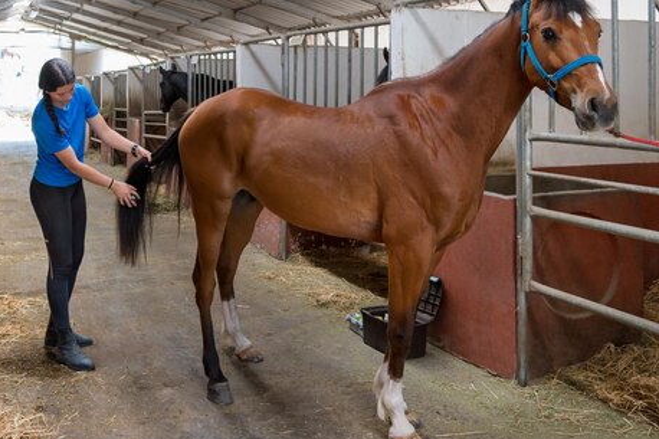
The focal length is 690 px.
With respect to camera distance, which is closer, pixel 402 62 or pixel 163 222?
pixel 402 62

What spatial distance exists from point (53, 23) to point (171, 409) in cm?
2432

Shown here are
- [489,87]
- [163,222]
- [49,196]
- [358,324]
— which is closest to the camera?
[489,87]

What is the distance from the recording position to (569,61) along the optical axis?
209 cm

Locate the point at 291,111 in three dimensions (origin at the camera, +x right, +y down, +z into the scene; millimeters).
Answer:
(-153, -433, 2737)

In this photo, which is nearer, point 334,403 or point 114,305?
point 334,403

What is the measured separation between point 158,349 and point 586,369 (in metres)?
1.92

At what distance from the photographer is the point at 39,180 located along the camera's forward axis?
2875 mm

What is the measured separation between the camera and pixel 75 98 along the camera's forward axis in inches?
115

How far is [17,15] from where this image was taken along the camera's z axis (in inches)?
874

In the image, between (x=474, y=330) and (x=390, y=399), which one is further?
(x=474, y=330)

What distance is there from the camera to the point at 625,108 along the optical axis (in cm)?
375

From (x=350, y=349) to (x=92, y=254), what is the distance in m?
2.72

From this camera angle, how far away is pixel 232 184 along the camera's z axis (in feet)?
9.33

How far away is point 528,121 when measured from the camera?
284cm

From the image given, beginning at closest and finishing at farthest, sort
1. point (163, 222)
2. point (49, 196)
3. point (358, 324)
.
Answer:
point (49, 196) → point (358, 324) → point (163, 222)

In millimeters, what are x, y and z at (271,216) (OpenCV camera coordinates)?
(-444, -23, 5200)

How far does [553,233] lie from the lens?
290 centimetres

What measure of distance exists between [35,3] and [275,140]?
20.0 metres

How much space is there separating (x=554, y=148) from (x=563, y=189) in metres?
0.37

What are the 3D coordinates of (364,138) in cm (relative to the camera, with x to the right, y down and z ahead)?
(13, -30, 253)

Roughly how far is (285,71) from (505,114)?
2948 mm

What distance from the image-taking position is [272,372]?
301cm
